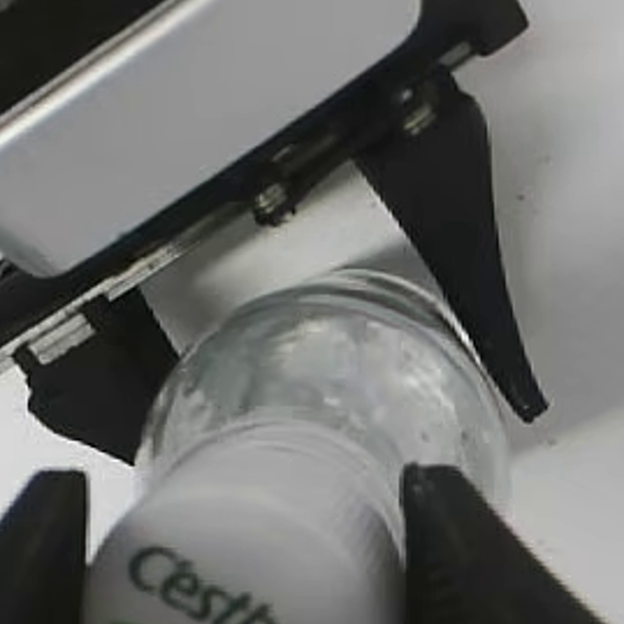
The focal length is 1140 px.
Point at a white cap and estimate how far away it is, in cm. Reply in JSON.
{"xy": [247, 588], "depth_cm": 10.2}
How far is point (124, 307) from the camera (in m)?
0.25
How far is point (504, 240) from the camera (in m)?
0.27
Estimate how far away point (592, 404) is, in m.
0.27
